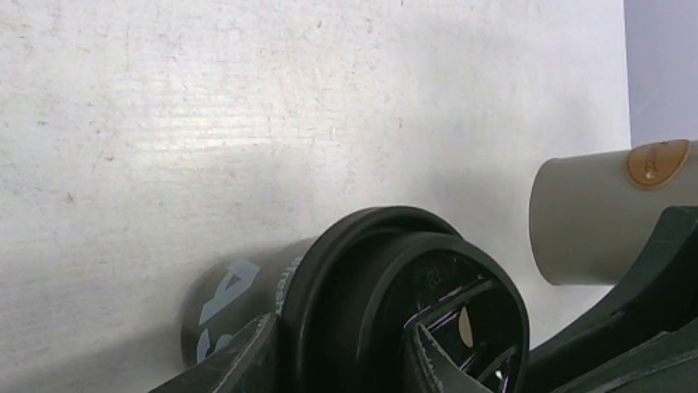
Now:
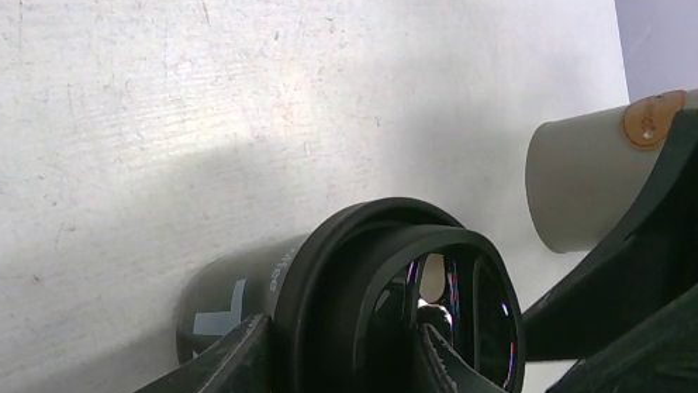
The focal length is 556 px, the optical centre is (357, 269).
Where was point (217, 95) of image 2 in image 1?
[259, 65]
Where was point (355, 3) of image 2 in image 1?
[393, 10]
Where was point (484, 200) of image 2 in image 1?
[489, 218]
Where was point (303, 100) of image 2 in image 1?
[335, 88]
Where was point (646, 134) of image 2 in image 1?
[649, 174]
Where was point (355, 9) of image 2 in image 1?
[393, 15]
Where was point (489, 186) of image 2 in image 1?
[494, 206]
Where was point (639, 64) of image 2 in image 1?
[643, 123]
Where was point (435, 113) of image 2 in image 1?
[453, 126]
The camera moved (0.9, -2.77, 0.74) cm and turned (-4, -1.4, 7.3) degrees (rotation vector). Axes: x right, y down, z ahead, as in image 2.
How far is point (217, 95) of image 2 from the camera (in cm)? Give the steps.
Same point in image 1: (259, 65)
Lens distortion: small
Corrected for the turn = (259, 65) rotated by (4, 1.4, -7.3) degrees = (242, 35)
Disparity in y = 35 − 95 = -60 px
Pixels from centre = 35 − 269 = -234 px
Depth = (focal length × move down − pixels from centre × move ahead) ÷ disparity = (556 × (-2.77) − (-234) × 0.74) ÷ (-60) = (-1540.12 − (-173.16)) ÷ (-60) = -1366.96 ÷ (-60) = 22.8 cm
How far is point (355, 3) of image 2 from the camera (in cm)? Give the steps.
Same point in image 1: (393, 10)
Lens distortion: small
Corrected for the turn = (393, 10) rotated by (4, 1.4, -7.3) degrees = (371, -43)
Disparity in y = -43 − 3 = -46 px
Pixels from centre = -43 − 269 = -312 px
Depth = (focal length × move down − pixels from centre × move ahead) ÷ disparity = (556 × (-2.77) − (-312) × 0.74) ÷ (-46) = (-1540.12 − (-230.88)) ÷ (-46) = -1309.24 ÷ (-46) = 28.5 cm
